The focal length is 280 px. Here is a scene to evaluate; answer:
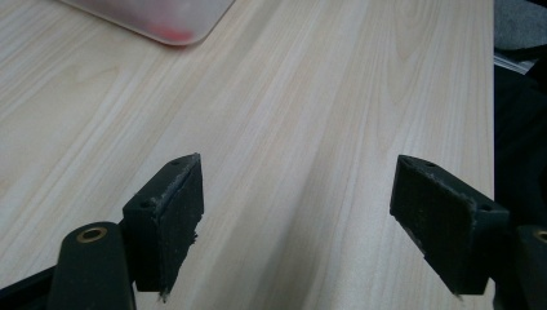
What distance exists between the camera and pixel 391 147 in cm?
16.8

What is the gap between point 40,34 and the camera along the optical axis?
17.2 centimetres

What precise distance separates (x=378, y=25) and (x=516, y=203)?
0.181 metres

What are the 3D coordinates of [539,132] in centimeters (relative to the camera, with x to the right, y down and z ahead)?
(25.1, -2.2, 26.2)

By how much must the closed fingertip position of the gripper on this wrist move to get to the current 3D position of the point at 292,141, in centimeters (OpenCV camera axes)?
(0.1, -1.5, 4.8)

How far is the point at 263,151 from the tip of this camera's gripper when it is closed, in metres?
0.046

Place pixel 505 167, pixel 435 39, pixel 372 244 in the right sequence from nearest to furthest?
pixel 372 244, pixel 435 39, pixel 505 167

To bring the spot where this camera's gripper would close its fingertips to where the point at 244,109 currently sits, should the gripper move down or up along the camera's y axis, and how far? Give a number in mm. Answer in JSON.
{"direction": "up", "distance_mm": 35}

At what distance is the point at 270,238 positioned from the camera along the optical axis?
137 mm

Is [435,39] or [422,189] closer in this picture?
[422,189]

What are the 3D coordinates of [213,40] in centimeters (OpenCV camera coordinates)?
(-4.0, -7.7, 18.8)

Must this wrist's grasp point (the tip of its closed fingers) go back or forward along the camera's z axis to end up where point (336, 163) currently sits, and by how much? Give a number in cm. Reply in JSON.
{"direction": "forward", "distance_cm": 4.5}

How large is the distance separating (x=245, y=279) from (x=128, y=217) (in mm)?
78

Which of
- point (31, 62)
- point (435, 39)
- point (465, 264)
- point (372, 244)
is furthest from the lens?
point (435, 39)

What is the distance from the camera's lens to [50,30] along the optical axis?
0.571 ft

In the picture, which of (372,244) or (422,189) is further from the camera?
(372,244)

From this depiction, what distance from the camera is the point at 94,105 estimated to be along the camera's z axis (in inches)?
6.13

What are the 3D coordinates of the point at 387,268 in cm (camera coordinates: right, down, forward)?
(5.6, 5.5, 13.7)

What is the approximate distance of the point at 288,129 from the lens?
0.164 m

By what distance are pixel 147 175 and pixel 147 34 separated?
92 mm

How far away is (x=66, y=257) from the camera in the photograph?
2.21 inches

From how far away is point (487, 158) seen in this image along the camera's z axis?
173 mm

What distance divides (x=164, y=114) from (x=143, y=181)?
4.1 cm

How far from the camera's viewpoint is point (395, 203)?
0.094 meters

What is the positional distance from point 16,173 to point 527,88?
1.451 feet
